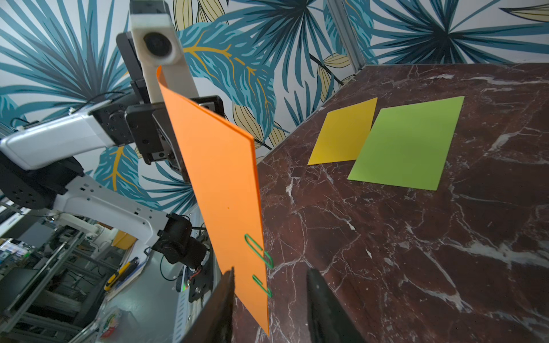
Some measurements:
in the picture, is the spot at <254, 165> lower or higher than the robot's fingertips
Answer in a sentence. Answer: The spot at <254, 165> is higher in the picture.
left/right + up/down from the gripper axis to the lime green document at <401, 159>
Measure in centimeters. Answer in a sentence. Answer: Move the gripper 24.7 cm to the right and 6.0 cm down.
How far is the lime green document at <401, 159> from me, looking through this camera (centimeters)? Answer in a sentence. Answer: I'd estimate 36.6 cm.
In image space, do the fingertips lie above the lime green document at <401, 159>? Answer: No.
